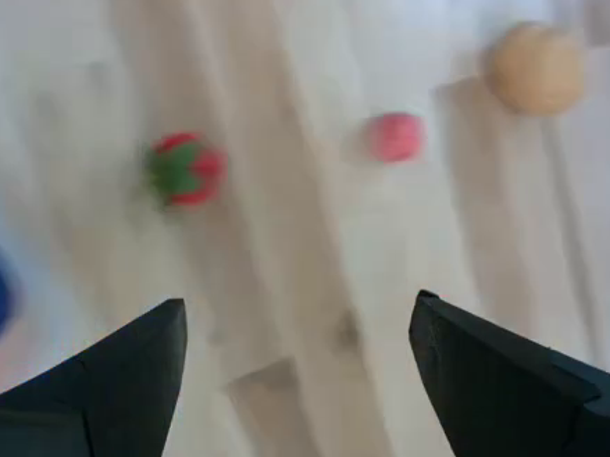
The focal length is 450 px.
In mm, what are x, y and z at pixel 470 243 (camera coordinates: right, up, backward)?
(100, -10, -289)

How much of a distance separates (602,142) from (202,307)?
0.309m

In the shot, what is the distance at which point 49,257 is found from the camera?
180 mm

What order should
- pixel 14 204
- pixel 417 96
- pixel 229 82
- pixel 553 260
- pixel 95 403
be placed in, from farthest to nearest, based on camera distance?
pixel 553 260 > pixel 417 96 > pixel 229 82 > pixel 14 204 > pixel 95 403

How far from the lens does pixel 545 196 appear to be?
0.320 metres

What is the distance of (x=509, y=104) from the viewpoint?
303mm

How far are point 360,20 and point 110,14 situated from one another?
0.131 metres

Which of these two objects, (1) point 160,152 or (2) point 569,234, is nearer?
(1) point 160,152

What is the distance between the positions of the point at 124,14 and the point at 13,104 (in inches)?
2.47

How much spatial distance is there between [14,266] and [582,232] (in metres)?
0.354

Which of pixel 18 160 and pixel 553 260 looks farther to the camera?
pixel 553 260

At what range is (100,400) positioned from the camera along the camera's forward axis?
0.058 meters

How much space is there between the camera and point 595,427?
0.194 ft

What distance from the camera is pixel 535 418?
6.9 cm

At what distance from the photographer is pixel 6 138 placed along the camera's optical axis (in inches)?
6.80

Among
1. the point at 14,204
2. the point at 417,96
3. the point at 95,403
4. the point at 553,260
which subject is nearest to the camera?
the point at 95,403

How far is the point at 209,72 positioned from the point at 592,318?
12.46 inches

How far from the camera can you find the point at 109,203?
192 millimetres

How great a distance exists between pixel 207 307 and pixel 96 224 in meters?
0.064

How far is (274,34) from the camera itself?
22.8cm

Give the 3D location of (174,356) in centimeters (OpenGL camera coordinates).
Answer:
(-2.7, -2.7, -9.1)

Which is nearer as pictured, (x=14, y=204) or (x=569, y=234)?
(x=14, y=204)

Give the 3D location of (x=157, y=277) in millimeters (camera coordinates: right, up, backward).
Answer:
(-68, -22, -202)
